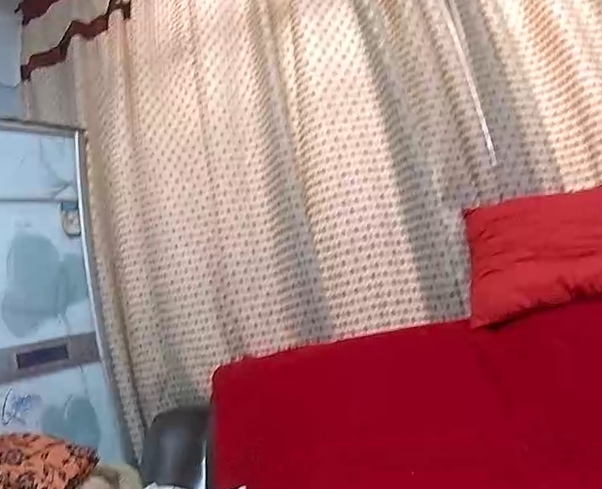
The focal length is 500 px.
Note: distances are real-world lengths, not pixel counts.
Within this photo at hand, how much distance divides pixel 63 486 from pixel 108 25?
1565 mm

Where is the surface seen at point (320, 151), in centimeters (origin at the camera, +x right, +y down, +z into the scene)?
(4.6, -24.6, 128.7)

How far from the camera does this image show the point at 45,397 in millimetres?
1192

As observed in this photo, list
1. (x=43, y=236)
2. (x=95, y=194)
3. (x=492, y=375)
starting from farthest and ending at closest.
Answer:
(x=95, y=194) > (x=43, y=236) > (x=492, y=375)

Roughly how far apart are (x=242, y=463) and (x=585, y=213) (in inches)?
38.63

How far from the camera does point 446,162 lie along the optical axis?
1.21m

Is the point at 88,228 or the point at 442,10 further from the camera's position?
the point at 88,228

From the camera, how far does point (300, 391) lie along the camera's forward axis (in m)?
1.04

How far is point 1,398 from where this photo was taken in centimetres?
107.6

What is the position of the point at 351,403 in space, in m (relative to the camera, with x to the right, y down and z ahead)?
(0.101, 0.321, 0.960)

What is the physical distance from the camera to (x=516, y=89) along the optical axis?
3.851 feet

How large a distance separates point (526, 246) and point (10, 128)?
1.47 metres

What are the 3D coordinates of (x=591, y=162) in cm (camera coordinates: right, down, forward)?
(72.1, -25.0, 110.3)

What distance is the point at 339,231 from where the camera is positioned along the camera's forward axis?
125.8cm

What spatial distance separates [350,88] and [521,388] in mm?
872

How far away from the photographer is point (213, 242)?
4.524 feet

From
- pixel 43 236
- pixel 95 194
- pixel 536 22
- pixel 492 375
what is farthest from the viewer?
pixel 95 194

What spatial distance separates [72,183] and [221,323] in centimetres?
68.2

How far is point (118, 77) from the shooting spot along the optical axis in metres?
1.55

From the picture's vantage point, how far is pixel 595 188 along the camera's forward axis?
107.2cm

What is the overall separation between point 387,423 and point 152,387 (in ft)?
2.71

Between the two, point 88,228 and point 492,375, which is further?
point 88,228

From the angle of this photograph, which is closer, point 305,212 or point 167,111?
point 305,212
